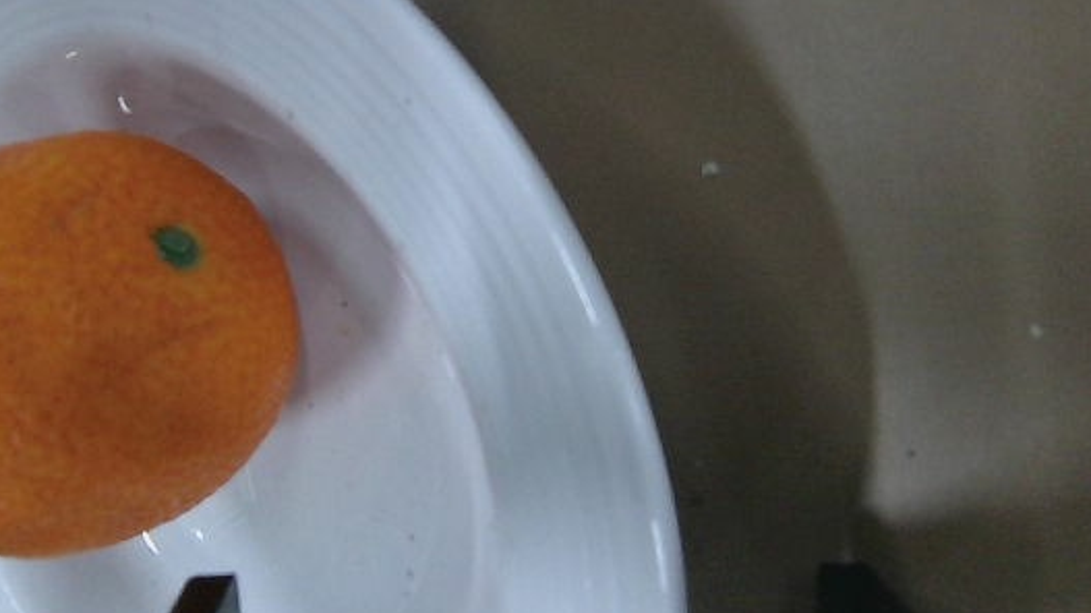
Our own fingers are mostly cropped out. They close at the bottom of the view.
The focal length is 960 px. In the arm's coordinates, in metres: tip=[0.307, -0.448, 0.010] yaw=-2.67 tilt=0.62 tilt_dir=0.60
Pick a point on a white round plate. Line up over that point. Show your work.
White round plate: pixel (444, 535)
Where the gripper would land: (522, 591)
Offset right in the picture ~ -0.020 m
Offset up in the picture ~ 0.002 m
Picture right, in the arm's axes = (cos(yaw), sin(yaw)) = (cos(-2.67), sin(-2.67)) = (-0.891, -0.454)
Picture up, in the arm's axes = (-sin(yaw), cos(yaw)) = (0.454, -0.891)
Move = offset right * picture right + offset up * picture up = -0.020 * (-0.891, -0.454) + 0.002 * (0.454, -0.891) = (0.019, 0.007) m
Target = tip + move = (0.307, -0.448) + (0.019, 0.007) = (0.326, -0.441) m
Distance to move = sqrt(0.019**2 + 0.007**2) = 0.02025 m
Already lined up (within 0.02 m)? 0.02025 >= 0.02, so no
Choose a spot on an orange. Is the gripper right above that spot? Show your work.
Orange: pixel (81, 342)
Where the gripper would land: (522, 591)
Offset right in the picture ~ -0.046 m
Offset up in the picture ~ 0.048 m
Picture right, in the arm's axes = (cos(yaw), sin(yaw)) = (cos(-2.67), sin(-2.67)) = (-0.891, -0.454)
Picture up, in the arm's axes = (-sin(yaw), cos(yaw)) = (0.454, -0.891)
Move = offset right * picture right + offset up * picture up = -0.046 * (-0.891, -0.454) + 0.048 * (0.454, -0.891) = (0.063, -0.022) m
Target = tip + move = (0.307, -0.448) + (0.063, -0.022) = (0.370, -0.470) m
Distance to move = sqrt(0.063**2 + (-0.022)**2) = 0.067 m
Lined up (within 0.02 m)? 0.067 >= 0.02, so no
